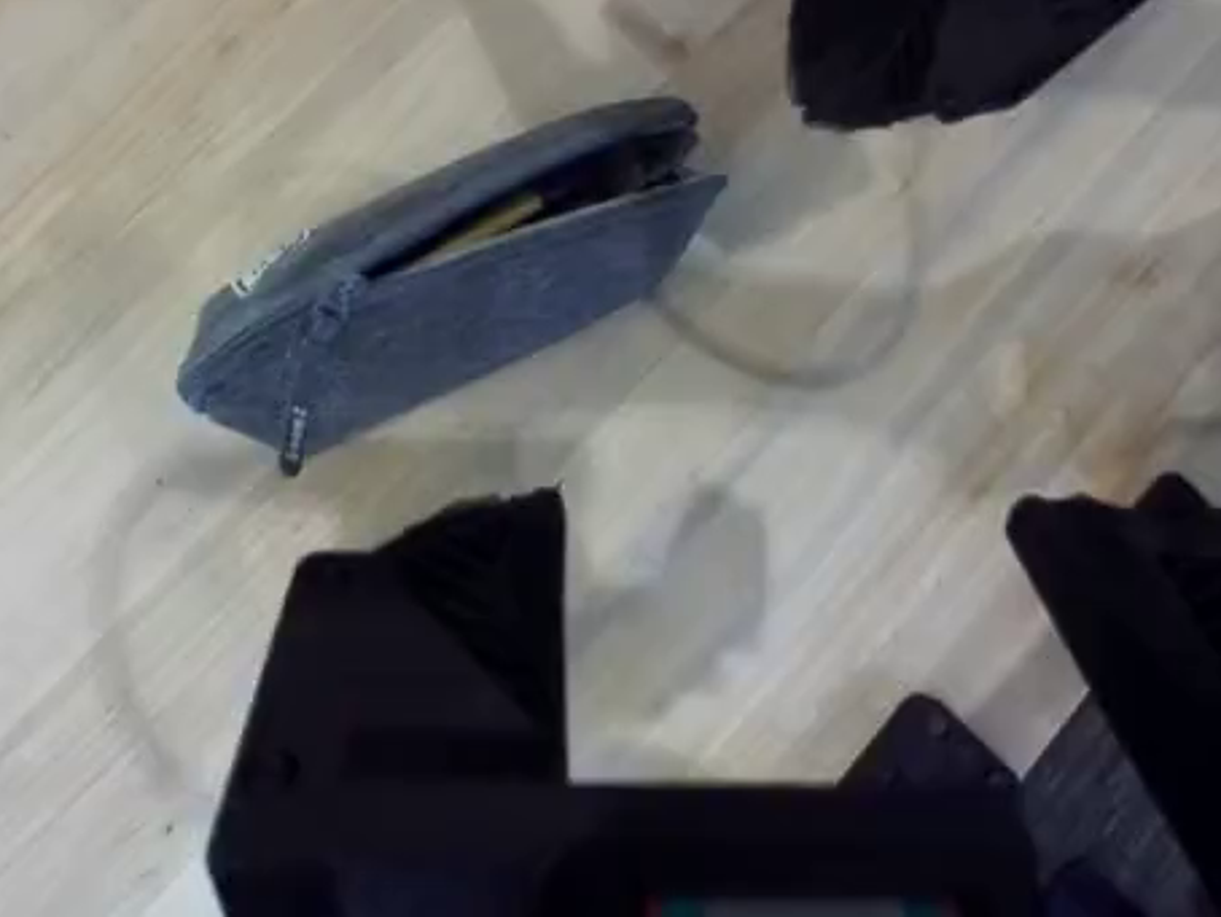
- width of the bag at (501, 254) in scene: 84 millimetres
- the bag at (501, 254) end-to-end length: 223 millimetres
- depth of the bag at (501, 254): 359 millimetres
